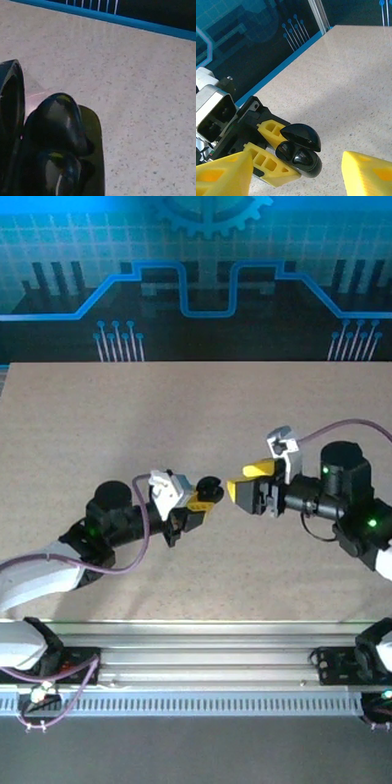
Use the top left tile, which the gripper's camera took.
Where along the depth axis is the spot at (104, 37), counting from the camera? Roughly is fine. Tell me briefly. Close to 24in.
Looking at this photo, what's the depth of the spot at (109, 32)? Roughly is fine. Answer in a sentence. Its depth is about 25in.
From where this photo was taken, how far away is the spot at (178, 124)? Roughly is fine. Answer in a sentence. It's roughly 17in from the lens.
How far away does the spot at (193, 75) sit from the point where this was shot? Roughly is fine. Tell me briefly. Roughly 21in from the viewpoint.
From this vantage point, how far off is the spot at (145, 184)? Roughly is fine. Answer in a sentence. The depth is 14in.
